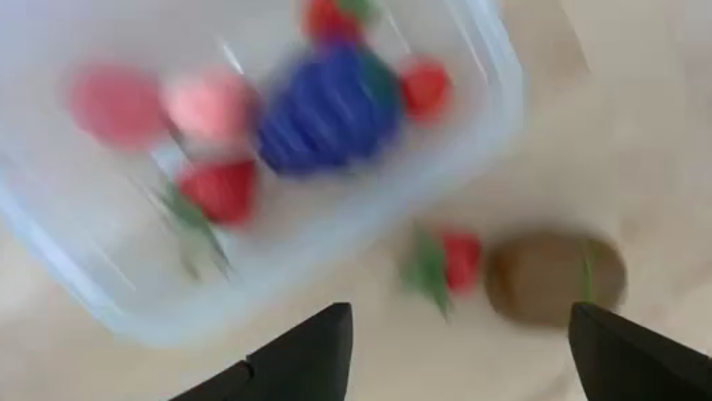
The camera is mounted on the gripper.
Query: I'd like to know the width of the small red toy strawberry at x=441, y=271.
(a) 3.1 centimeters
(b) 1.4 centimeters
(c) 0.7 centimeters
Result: (a)
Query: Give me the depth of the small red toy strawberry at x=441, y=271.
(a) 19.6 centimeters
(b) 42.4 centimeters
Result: (a)
